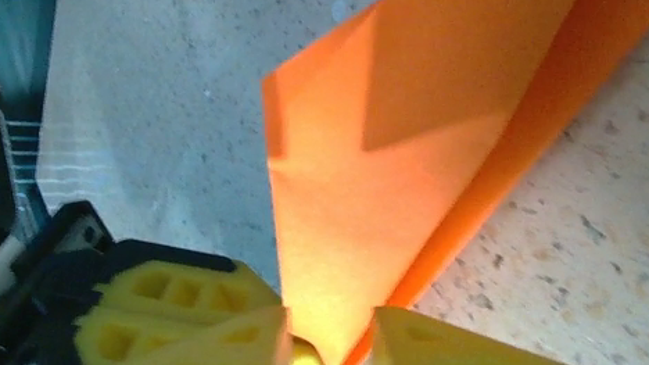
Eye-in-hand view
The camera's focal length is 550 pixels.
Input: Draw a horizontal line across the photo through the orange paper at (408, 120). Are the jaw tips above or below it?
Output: below
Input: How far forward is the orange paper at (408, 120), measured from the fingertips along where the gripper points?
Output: 2.9 cm
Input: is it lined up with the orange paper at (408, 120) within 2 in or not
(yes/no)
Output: yes
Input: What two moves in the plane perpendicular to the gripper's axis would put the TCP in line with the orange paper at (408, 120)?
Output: right 1.5 cm, up 2.7 cm
